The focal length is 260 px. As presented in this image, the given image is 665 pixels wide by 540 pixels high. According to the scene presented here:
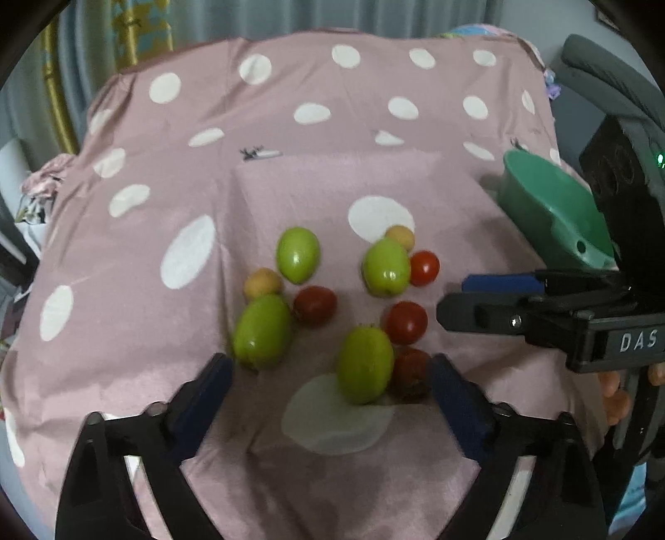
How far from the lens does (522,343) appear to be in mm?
164

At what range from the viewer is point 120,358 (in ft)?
0.473

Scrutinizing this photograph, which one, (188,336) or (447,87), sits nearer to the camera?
(188,336)

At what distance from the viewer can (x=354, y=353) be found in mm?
140

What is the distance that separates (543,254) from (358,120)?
0.382 m

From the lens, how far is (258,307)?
154 millimetres

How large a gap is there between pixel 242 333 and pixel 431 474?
5.28 inches

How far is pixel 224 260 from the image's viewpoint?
17.8cm

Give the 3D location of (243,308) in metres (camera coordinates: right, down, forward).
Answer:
(-0.060, 0.018, 0.172)

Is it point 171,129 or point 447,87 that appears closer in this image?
point 171,129

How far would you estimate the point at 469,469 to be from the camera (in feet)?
0.338

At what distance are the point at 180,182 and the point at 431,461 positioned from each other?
15.27 inches

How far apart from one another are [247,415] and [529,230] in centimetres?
28.4

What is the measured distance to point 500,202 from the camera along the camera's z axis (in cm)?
23.8

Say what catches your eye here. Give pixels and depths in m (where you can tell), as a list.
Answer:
- grey chair [603,75]
- pink dotted cloth [291,104]: 0.411 m
- dark red tomato [412,370]: 0.137 m
- green bowl [549,208]

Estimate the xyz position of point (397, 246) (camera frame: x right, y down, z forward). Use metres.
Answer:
(0.050, -0.028, 0.187)

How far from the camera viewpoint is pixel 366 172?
10.89 inches

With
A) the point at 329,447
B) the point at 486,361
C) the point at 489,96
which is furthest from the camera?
the point at 489,96
